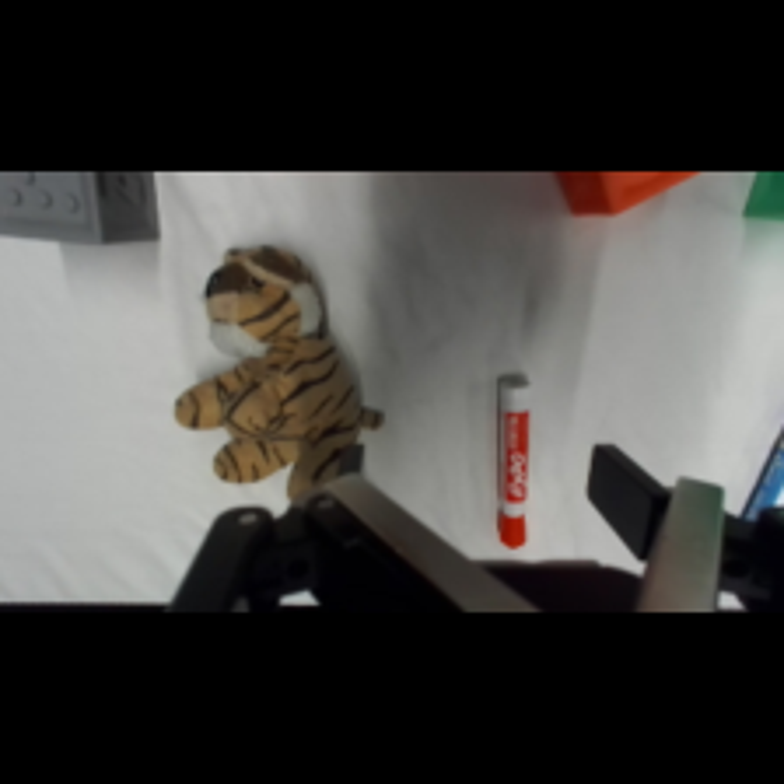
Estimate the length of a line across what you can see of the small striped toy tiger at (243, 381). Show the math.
Physical size ~ 9.6 cm
Opposite edges: (178, 412), (333, 340)
Size in the image = sqrt((333 - 178)**2 + (412 - 340)**2) = 171 px
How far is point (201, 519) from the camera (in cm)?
31.0
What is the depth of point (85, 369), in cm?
27.0
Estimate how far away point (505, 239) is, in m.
0.24
